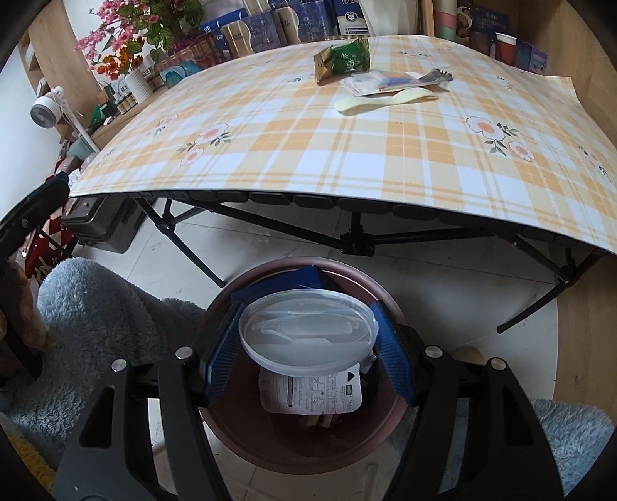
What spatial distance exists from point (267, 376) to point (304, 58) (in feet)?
1.80

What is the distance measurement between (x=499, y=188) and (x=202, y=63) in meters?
0.93

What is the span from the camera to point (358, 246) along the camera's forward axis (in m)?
0.32

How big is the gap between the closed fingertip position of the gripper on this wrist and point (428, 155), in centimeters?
12.5

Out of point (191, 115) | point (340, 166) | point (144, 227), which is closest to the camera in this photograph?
point (340, 166)

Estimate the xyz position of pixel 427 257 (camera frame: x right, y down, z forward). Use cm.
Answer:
(33.3, 2.9, 60.8)

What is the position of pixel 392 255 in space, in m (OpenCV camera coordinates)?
(0.233, 0.024, 0.635)

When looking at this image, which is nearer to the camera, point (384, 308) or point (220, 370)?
point (220, 370)

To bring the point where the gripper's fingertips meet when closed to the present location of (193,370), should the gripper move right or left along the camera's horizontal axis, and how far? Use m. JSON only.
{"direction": "left", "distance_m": 0.041}

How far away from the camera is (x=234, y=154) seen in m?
0.18

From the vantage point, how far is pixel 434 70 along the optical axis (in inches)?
9.08

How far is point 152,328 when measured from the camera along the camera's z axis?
0.844ft

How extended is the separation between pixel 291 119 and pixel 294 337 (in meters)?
0.18

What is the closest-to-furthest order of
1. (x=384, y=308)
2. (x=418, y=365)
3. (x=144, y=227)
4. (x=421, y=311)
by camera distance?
(x=418, y=365)
(x=384, y=308)
(x=421, y=311)
(x=144, y=227)

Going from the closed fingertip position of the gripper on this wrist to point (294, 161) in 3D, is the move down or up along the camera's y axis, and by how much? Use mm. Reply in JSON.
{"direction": "up", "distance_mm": 95}

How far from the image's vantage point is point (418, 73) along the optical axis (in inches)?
8.53

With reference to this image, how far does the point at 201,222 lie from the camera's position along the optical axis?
86.5 centimetres

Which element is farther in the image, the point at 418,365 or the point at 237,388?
the point at 237,388

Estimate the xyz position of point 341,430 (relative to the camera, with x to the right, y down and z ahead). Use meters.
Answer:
(0.047, 0.268, 0.268)

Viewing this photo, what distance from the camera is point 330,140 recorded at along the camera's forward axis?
0.16 metres

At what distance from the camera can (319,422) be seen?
294mm

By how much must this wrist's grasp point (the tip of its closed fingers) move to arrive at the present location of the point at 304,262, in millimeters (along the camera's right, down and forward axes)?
(-7, -18, 163)

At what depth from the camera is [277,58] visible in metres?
0.38

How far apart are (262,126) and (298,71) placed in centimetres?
17.8

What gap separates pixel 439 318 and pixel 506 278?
258 millimetres

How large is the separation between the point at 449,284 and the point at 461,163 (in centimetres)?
53.0
